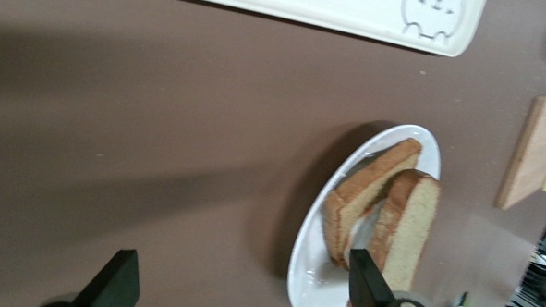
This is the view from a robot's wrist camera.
distance from fingertips to the slice at column 361, row 190 (centimeters):
17.4
jaws-to-plate at column 316, row 283 translation (centimeters; count left and up and forward as positive):
-5.9, -11.6, 18.3
